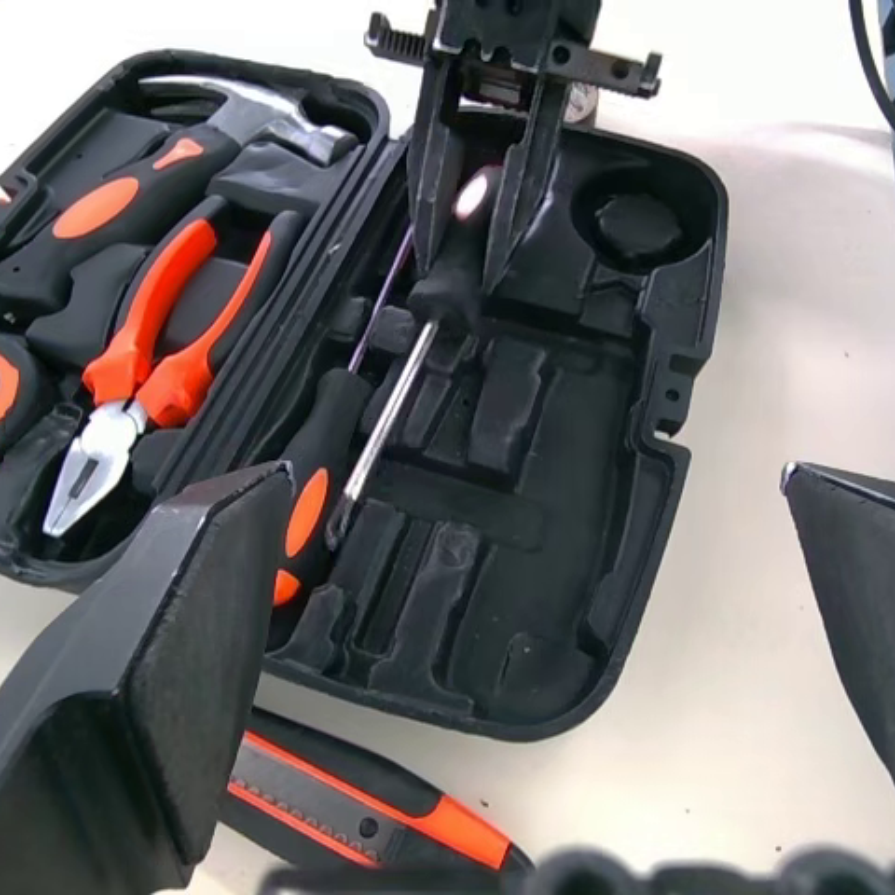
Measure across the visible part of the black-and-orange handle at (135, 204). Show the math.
Real size ≈ 11.4 cm
Opposite edges: (5, 301), (230, 136)
Apparent size = √((230 − 5)² + (301 − 136)²) = 279 px
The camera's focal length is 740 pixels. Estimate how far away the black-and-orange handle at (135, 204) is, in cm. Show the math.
Depth = focal length × real size / apparent size = 740 × 11.4 / 279 = 30.2 cm
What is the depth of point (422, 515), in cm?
24.8
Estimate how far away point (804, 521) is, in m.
0.098
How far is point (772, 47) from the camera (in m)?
0.388
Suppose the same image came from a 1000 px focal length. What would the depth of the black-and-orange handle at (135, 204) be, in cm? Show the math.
Depth = focal length × real size / apparent size = 1000 × 11.4 / 279 = 40.9 cm
